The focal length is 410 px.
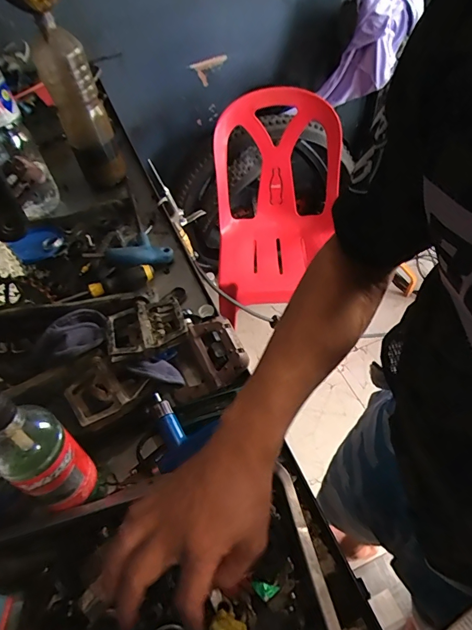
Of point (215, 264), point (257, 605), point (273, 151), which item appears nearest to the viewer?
point (257, 605)

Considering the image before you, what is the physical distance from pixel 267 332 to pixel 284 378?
1.221 metres

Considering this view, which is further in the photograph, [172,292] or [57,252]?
[57,252]

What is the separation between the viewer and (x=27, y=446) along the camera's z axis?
0.374 metres

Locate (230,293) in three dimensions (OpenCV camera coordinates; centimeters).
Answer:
(-1.6, -6.2, 120.2)

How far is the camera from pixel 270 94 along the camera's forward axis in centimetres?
124.4

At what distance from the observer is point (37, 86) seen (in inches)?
41.50

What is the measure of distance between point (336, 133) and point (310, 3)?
51.0cm

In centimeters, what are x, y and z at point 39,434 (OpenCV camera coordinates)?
(-17.9, 10.9, 37.5)

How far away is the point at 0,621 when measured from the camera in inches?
14.80

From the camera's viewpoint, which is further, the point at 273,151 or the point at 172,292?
the point at 273,151

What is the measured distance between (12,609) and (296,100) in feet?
4.335

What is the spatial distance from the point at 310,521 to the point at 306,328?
212 mm

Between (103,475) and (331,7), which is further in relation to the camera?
(331,7)

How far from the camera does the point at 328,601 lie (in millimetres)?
358

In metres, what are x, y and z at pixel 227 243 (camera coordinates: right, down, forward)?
(-0.028, -0.234, 1.350)

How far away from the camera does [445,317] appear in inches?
12.15

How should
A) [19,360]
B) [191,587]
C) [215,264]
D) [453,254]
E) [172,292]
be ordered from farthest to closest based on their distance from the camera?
[215,264] → [172,292] → [19,360] → [191,587] → [453,254]

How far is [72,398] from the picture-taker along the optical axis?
489 mm

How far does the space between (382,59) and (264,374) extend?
4.480 ft

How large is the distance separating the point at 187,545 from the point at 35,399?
11.26 inches

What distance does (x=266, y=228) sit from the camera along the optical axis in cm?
138.9

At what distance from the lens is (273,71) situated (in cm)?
153.7
